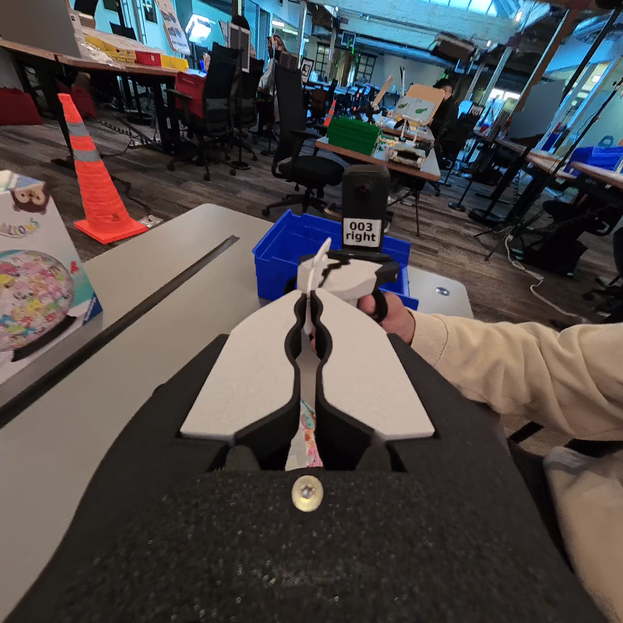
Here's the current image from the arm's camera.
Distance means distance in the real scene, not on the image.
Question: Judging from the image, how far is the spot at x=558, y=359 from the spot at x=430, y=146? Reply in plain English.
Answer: The 3D distance between the spot at x=558, y=359 and the spot at x=430, y=146 comes to 207.5 cm.

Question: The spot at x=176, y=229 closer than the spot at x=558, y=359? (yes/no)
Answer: No.

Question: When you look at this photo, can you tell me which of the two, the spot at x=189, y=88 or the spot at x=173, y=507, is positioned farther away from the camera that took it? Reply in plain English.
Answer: Between the spot at x=173, y=507 and the spot at x=189, y=88, the one that lies farther from the camera is the spot at x=189, y=88.

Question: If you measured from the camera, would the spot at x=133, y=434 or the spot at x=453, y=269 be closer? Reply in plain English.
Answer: Checking the spot at x=133, y=434 against the spot at x=453, y=269, the one with less depth is the spot at x=133, y=434.

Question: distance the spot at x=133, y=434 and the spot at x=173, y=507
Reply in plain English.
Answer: A straight line from the spot at x=133, y=434 to the spot at x=173, y=507 would be 2.5 cm long.

